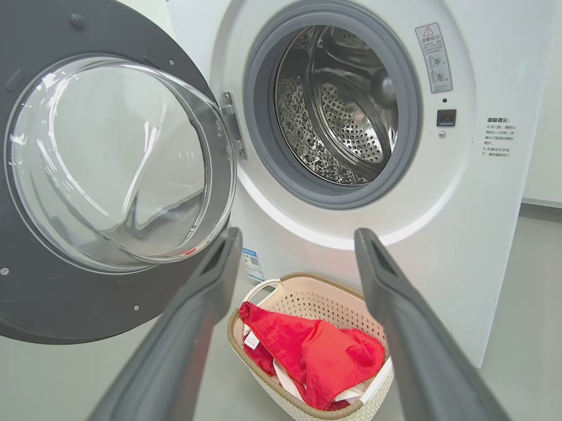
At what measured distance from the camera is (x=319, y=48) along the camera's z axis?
832 mm

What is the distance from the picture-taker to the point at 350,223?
0.551 m

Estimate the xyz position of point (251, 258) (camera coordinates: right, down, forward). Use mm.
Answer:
(-85, 135, 799)

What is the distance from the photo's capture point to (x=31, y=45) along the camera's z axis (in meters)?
0.306

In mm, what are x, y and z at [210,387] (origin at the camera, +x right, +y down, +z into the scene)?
(-157, 393, 598)

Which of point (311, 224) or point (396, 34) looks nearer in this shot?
point (396, 34)

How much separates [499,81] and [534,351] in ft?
1.809

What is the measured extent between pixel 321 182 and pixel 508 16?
0.359 meters

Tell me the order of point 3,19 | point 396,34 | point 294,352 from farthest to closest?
point 294,352 > point 396,34 > point 3,19

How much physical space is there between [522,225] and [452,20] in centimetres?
85.8

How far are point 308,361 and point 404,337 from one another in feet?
1.571

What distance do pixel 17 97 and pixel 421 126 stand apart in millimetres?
490

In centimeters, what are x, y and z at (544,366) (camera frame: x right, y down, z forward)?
(51.2, 30.2, 49.6)

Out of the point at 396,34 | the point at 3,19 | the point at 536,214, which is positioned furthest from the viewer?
the point at 536,214

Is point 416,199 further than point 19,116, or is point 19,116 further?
point 416,199

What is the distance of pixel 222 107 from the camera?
0.616 metres

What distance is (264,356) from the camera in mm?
562

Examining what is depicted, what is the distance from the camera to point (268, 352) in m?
0.550

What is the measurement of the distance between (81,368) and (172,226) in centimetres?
60.7

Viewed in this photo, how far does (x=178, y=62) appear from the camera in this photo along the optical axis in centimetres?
46.8

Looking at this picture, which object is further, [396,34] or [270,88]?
[270,88]

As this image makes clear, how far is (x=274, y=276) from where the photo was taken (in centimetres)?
76.1

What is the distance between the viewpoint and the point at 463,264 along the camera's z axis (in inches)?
17.08
